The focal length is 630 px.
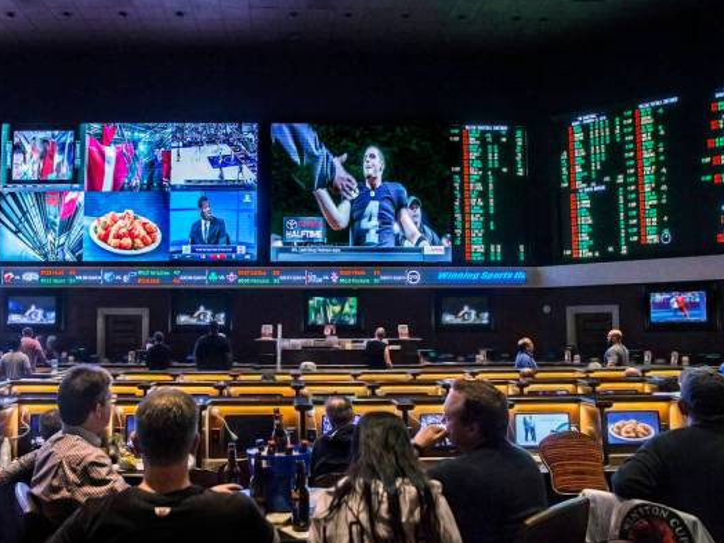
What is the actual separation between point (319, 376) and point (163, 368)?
2.18m

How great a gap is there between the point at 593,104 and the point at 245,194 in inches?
242

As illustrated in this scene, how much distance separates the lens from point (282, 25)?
34.2 feet

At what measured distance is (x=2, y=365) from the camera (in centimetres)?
729

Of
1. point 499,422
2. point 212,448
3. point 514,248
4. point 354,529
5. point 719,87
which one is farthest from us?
point 514,248

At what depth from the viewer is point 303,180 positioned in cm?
1071

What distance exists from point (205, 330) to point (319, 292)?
214 centimetres

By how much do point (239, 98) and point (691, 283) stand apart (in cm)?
818

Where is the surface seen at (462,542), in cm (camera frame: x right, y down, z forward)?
(30, 83, 196)

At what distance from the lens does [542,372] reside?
7.17 m

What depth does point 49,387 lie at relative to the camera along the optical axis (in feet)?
19.2

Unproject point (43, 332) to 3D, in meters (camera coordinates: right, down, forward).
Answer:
(-5.64, 1.08, 10.80)

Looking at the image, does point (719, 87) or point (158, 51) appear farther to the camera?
point (158, 51)

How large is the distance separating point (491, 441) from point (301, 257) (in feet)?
27.9

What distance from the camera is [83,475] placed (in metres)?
2.28

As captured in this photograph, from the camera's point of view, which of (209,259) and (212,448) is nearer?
(212,448)

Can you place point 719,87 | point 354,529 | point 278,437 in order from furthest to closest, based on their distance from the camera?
point 719,87 > point 278,437 > point 354,529

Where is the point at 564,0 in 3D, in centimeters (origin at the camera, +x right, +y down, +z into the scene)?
(310, -417, 999)

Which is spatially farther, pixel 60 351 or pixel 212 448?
pixel 60 351

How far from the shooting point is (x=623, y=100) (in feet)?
34.9

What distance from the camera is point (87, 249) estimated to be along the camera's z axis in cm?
1033

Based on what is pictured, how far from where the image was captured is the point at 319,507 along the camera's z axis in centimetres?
184

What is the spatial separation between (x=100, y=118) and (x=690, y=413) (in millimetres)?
10759
